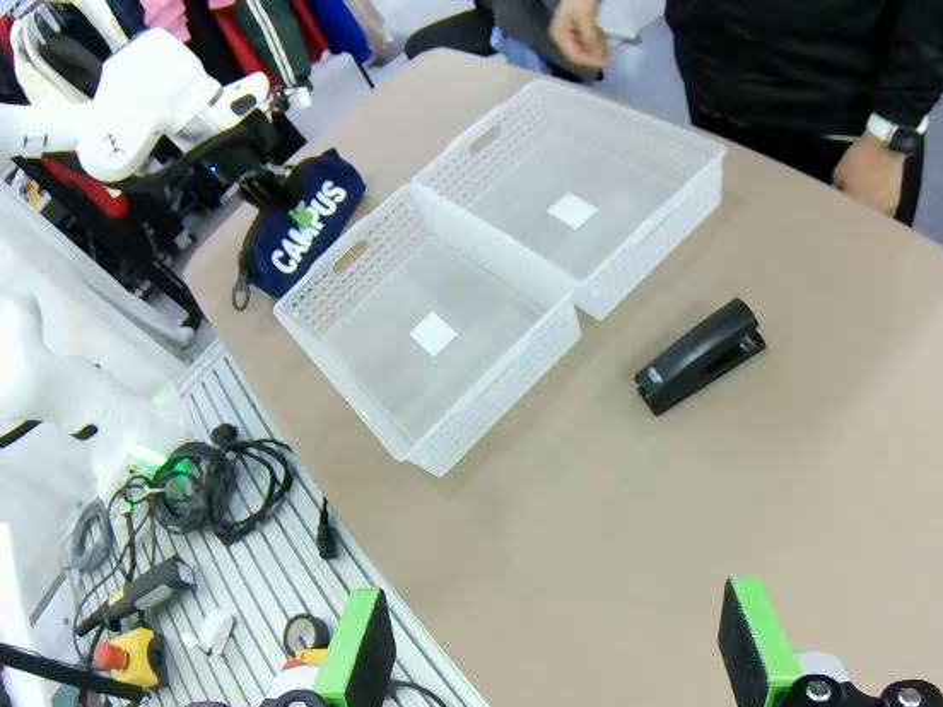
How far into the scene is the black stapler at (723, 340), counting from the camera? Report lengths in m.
0.492 m
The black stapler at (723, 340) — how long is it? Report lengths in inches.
4.6 in
